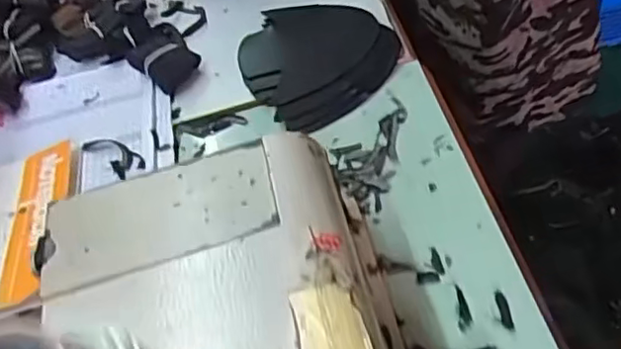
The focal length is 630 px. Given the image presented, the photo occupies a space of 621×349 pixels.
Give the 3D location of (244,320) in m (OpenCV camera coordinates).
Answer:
(-0.042, 0.095, 0.419)

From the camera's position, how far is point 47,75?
82.3 cm

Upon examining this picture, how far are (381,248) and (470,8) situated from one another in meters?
0.455

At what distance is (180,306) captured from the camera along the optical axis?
17.14 inches

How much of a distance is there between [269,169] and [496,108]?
0.669m

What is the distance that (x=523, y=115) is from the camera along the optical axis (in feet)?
3.574

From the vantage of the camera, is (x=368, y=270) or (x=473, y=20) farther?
(x=473, y=20)

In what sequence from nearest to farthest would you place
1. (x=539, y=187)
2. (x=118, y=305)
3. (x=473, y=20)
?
(x=118, y=305) < (x=473, y=20) < (x=539, y=187)

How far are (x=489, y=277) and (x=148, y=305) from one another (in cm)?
28.3

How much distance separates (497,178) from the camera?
1.404 metres

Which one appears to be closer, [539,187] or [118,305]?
[118,305]

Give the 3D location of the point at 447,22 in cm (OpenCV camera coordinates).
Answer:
(20.9, -23.2, 93.5)

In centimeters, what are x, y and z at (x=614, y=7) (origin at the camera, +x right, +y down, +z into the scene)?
(74.2, -40.7, 146.7)

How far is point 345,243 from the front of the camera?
452mm

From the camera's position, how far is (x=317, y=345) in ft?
1.302

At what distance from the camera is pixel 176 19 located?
2.758ft

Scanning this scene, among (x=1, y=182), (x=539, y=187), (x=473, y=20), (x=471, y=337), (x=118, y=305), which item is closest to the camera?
(x=118, y=305)

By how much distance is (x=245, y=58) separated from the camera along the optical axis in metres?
0.756

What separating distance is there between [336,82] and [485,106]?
41.4 centimetres

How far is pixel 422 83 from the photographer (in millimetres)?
700

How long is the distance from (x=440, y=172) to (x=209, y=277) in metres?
0.278

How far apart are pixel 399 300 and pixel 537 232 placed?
2.810ft

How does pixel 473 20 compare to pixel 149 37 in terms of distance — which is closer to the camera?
pixel 149 37
